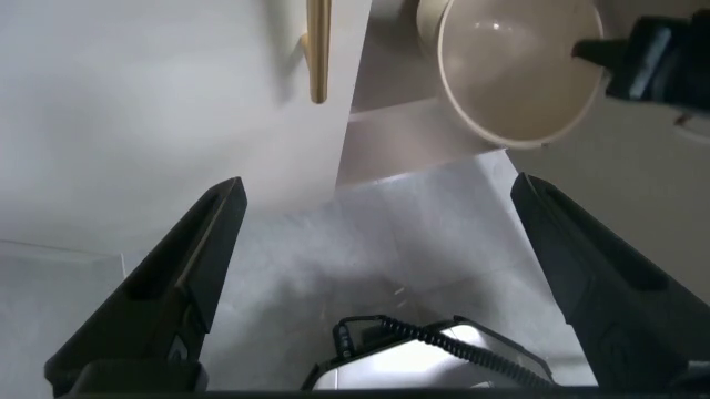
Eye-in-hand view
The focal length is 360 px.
What's the z-distance of the spot at pixel (361,295) from the camera?
A: 1.469 m
B: 0.798 m
C: 0.433 m
B
How far does the spot at pixel (361,295) sit from the spot at pixel (397,85)?
A: 0.480 m
B: 0.230 m
C: 0.110 m
A
How far back from the lens is the spot at pixel (273,255)?
A: 3.296 m
B: 0.780 m
C: 1.603 m
B
The spot at pixel (252,293) nearer to the lens than the spot at pixel (75,261)?
A: Yes
B: No
B
